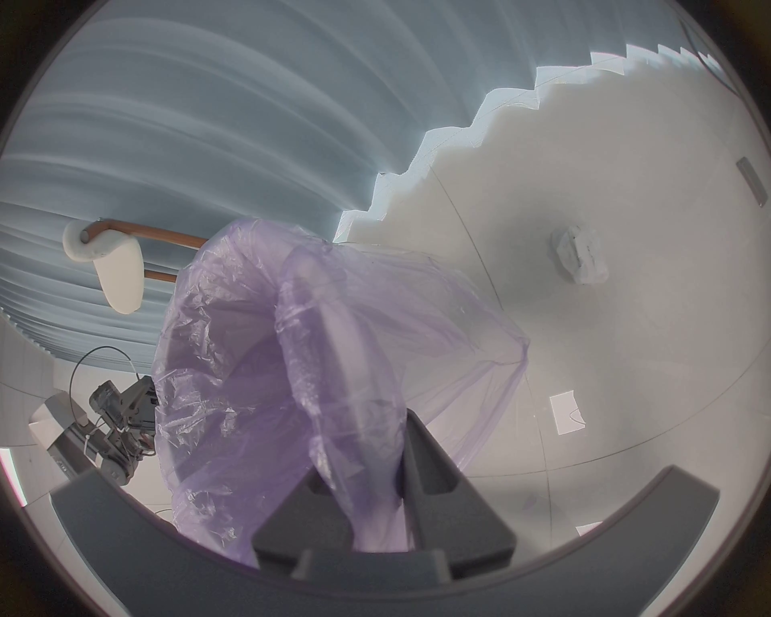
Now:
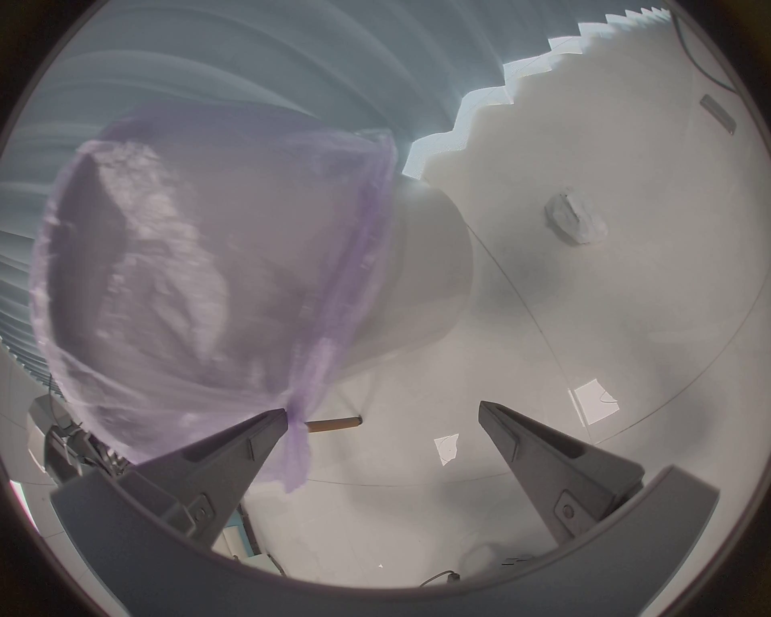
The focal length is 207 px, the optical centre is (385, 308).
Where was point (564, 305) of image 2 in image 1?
[546, 337]
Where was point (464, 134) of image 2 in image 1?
[481, 132]
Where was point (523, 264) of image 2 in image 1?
[515, 287]
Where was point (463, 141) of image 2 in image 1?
[478, 139]
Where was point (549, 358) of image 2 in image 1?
[521, 384]
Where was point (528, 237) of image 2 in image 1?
[526, 260]
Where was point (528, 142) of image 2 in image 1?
[548, 156]
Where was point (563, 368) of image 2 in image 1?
[532, 397]
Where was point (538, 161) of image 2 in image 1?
[554, 180]
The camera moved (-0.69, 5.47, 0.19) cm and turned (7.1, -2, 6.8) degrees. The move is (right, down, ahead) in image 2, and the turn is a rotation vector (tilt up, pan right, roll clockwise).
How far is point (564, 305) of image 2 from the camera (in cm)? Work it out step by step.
Same point in image 1: (546, 337)
Lens distortion: too large to triangulate
Depth ≈ 27.1 cm
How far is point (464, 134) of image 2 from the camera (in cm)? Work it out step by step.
Same point in image 1: (481, 132)
Lens distortion: too large to triangulate
Depth ≈ 43.4 cm
